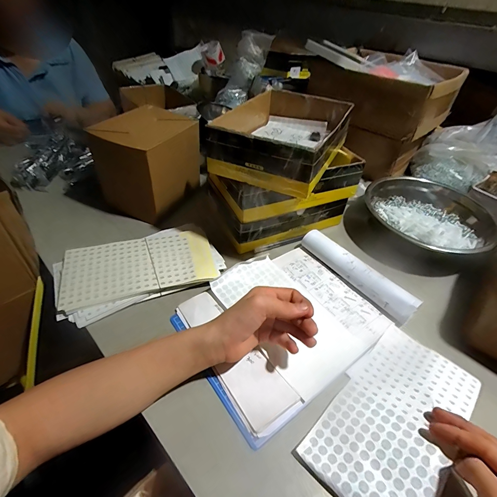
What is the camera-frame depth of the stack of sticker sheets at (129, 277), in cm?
49.3
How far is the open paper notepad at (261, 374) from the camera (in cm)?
45.6
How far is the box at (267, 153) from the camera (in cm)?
50.3
